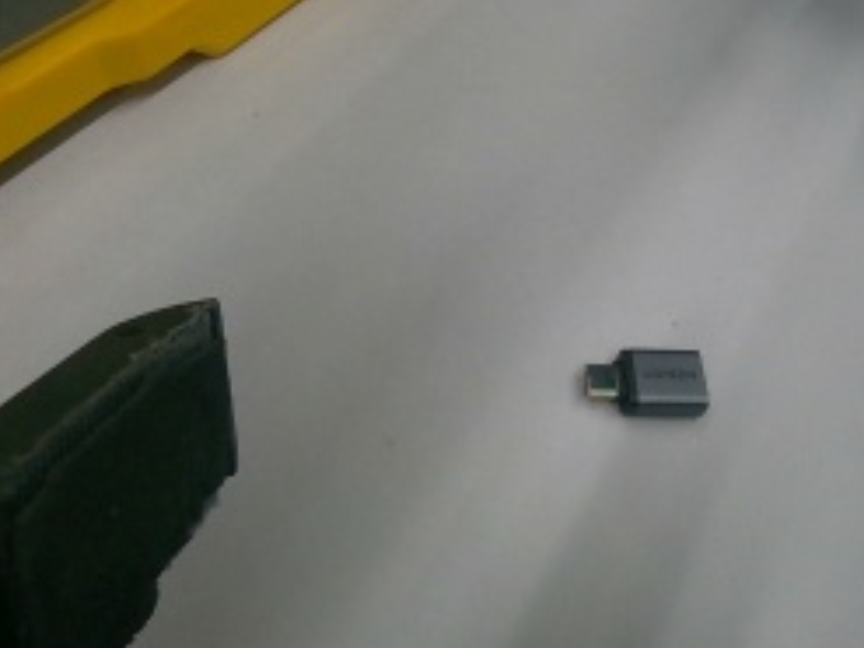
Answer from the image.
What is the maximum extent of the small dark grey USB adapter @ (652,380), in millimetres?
27
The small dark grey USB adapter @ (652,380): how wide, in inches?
0.6
